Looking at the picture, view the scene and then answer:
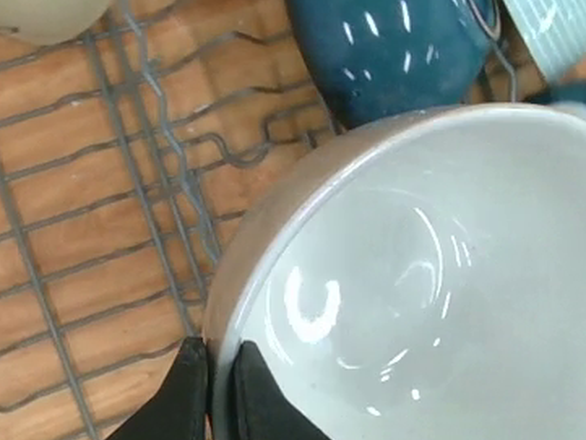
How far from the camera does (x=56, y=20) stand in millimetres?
319

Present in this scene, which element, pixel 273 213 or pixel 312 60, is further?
pixel 312 60

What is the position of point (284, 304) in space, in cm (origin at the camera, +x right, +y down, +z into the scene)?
(-0.2, 2.2, 18.5)

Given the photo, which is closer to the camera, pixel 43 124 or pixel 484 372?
pixel 484 372

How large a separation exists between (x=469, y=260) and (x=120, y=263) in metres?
0.236

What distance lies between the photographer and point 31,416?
1.206 ft

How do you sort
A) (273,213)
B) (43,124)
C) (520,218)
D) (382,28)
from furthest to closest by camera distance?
(43,124)
(382,28)
(520,218)
(273,213)

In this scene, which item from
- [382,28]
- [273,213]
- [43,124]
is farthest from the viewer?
[43,124]

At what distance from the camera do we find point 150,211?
379mm

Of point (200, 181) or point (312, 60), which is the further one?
point (200, 181)

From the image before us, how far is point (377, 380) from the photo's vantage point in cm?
19.8

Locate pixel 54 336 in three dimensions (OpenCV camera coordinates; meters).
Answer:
(-0.128, 0.063, 0.363)

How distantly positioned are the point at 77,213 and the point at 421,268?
23.3 cm

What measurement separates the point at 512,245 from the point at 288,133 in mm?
236

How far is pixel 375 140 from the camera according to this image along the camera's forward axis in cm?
13.1

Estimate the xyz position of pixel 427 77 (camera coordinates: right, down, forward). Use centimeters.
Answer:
(6.0, -6.4, 32.8)

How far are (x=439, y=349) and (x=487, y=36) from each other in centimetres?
18.6

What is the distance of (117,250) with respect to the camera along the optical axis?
383mm

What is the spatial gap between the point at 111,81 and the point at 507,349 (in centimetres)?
27.2

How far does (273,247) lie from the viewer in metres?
0.125

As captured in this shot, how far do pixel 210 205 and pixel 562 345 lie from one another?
24.4 cm

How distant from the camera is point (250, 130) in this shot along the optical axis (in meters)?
0.405

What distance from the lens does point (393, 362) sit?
0.200 m
